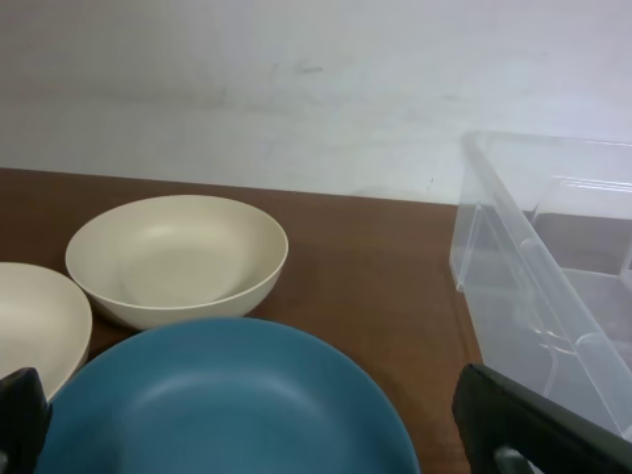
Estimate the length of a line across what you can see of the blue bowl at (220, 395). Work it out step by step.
Physical size ≈ 18.8 cm
Edge pixels: (57, 396), (383, 396)
Size in pixels = 383 − 57 = 326 px
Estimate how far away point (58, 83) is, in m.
0.607
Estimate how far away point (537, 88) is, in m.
0.516
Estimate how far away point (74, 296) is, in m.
0.324
